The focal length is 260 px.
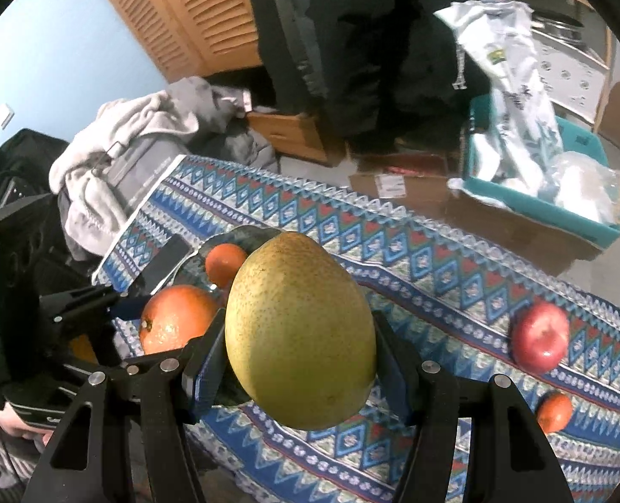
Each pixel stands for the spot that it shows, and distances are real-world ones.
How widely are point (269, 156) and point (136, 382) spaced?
99.1 cm

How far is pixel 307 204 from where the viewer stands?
1.261 feet

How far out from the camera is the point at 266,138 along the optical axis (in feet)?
3.092

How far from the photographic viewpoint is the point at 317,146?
83.2cm

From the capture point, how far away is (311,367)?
0.075 metres

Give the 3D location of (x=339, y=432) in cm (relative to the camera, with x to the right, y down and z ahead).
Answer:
(3.2, 18.8, 22.3)

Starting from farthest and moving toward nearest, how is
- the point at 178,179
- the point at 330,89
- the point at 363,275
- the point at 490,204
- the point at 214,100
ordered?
1. the point at 214,100
2. the point at 178,179
3. the point at 330,89
4. the point at 490,204
5. the point at 363,275

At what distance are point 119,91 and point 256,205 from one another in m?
1.033

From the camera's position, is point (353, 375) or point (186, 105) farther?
point (186, 105)

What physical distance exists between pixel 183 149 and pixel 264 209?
1.250 feet

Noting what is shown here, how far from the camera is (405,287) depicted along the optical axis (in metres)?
0.274

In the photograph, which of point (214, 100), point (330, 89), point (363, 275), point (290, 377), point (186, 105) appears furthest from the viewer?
point (214, 100)

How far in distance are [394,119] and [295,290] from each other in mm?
618

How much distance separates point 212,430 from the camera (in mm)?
255

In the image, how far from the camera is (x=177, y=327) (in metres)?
0.138

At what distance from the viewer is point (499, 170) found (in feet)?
1.227

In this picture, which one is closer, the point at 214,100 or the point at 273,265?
the point at 273,265

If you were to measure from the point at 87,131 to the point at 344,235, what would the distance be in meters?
0.739

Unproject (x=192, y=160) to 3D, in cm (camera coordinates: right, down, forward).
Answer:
(-27.3, -21.3, 54.2)

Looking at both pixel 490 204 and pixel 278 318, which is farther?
pixel 490 204

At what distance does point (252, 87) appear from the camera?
875mm

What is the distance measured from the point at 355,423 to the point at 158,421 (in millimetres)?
240

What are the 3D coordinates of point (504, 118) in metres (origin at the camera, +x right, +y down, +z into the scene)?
(0.335, -0.224, 0.312)
